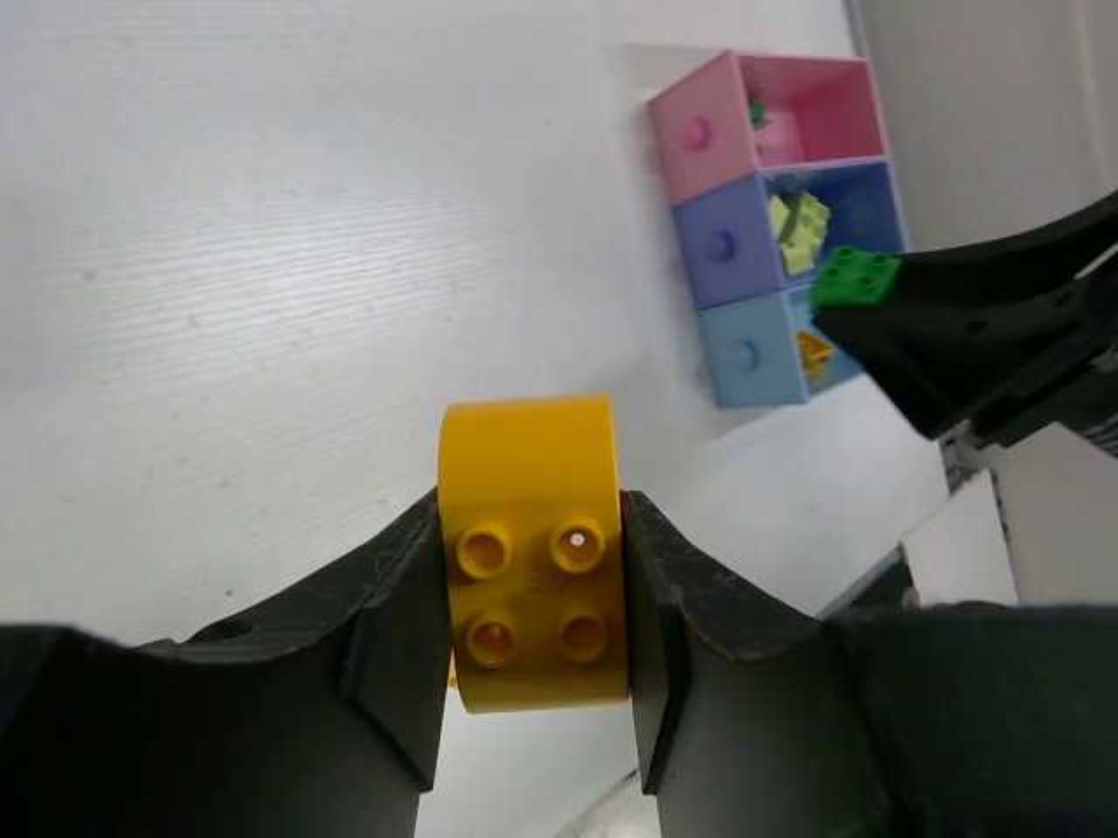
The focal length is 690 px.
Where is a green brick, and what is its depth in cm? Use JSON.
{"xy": [856, 278], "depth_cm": 30.7}
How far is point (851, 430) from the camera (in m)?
0.596
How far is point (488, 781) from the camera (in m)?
0.378
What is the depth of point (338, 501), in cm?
33.7
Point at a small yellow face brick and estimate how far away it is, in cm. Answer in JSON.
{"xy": [530, 514], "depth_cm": 11.9}
